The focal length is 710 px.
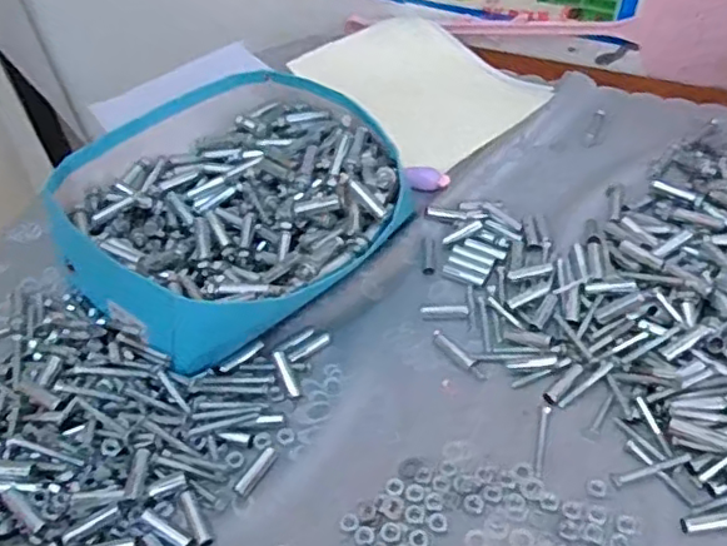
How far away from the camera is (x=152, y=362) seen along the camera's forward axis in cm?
53.9

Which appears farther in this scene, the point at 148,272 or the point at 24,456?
the point at 148,272

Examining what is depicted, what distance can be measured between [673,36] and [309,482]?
24.86 inches

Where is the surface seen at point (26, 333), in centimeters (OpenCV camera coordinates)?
(-27.9, 5.0, 58.5)

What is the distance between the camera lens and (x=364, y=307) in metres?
0.602

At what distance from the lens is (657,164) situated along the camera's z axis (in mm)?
697

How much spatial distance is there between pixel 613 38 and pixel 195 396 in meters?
0.626

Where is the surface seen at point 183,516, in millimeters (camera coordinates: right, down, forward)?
(-123, 166, 479)

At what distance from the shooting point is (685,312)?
547mm

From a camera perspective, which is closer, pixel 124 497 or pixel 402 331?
pixel 124 497

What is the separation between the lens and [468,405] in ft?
1.742

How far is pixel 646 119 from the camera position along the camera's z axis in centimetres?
74.9

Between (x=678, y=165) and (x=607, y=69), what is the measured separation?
20.6 cm

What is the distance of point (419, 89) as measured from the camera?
2.765ft

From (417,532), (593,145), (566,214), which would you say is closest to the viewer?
(417,532)

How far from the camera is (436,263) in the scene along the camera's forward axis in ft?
2.060

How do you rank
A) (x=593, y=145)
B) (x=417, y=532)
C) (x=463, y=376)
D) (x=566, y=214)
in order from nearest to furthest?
(x=417, y=532), (x=463, y=376), (x=566, y=214), (x=593, y=145)

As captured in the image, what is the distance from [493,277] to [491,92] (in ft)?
1.036

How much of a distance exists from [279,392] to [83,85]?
96.7 centimetres

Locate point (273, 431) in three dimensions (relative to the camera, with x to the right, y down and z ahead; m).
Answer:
(-0.067, 0.117, 0.521)

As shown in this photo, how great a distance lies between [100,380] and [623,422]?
15.21 inches

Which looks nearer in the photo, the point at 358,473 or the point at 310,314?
the point at 358,473

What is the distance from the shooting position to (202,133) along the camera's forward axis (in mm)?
711
